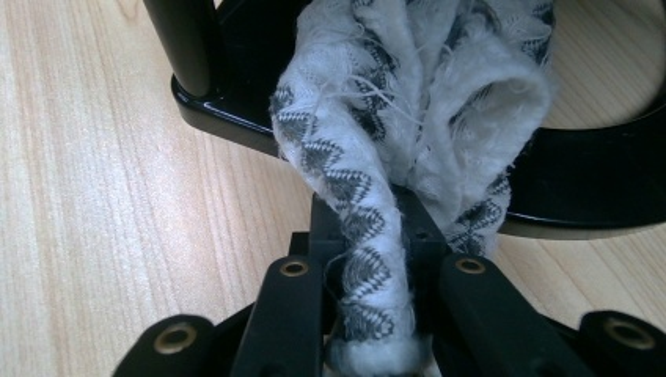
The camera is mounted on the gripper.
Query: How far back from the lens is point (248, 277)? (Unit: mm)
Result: 106 mm
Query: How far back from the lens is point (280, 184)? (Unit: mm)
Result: 118 mm
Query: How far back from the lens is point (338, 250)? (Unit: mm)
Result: 76 mm
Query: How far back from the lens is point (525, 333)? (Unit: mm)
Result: 52 mm
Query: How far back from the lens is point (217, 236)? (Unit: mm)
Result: 109 mm
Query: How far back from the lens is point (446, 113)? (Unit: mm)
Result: 83 mm
